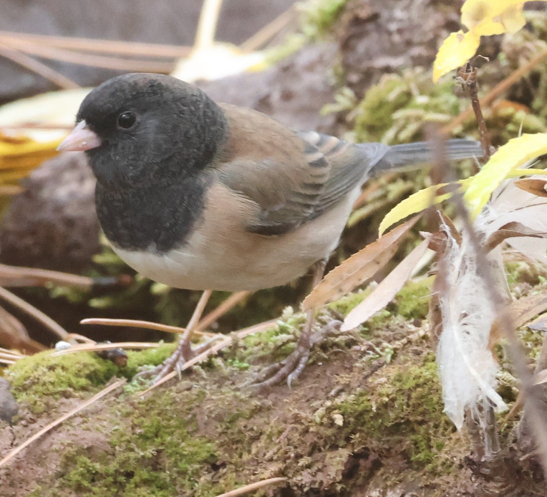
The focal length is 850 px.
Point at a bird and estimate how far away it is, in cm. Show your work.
Location: (222, 191)
Opposite edges: (58, 148), (481, 155)
Span in the image = √((481 - 58)² + (155 - 148)²) = 423 px
Actual span ≈ 14.9 cm
Distance = focal length × actual span / span in the image = 850 × 14.9 / 423 = 29.9 cm
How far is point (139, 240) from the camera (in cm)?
29.0
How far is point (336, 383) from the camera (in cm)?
27.6
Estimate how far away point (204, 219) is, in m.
0.289
